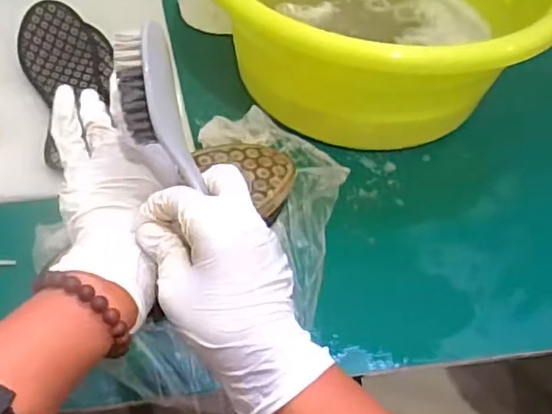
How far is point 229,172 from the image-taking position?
378 mm

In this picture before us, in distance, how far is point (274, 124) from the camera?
2.098 feet

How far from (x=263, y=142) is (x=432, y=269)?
22.3 cm

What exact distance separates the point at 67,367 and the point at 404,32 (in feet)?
1.82

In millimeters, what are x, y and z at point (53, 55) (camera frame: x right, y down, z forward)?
(-261, -177, 685)

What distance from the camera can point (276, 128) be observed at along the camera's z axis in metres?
0.65

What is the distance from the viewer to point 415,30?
2.317 feet

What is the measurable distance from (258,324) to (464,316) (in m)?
0.28

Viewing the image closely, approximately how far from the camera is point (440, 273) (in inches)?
21.80

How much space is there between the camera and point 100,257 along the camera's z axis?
35.8cm

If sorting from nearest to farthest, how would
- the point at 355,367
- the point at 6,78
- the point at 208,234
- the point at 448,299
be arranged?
the point at 208,234, the point at 355,367, the point at 448,299, the point at 6,78

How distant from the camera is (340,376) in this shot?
347 mm

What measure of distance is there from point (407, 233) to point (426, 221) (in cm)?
2.2

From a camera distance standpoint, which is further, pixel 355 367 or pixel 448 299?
pixel 448 299

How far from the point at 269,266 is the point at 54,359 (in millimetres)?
128

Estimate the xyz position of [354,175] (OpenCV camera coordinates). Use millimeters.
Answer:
(82, -32, 618)

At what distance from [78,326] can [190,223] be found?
8.3 centimetres

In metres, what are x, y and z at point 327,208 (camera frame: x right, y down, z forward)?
(0.051, 0.002, 0.589)

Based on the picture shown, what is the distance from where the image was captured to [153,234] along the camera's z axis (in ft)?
1.18

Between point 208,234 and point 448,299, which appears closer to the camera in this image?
point 208,234

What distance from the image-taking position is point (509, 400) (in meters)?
1.18

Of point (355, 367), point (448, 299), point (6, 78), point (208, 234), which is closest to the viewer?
point (208, 234)
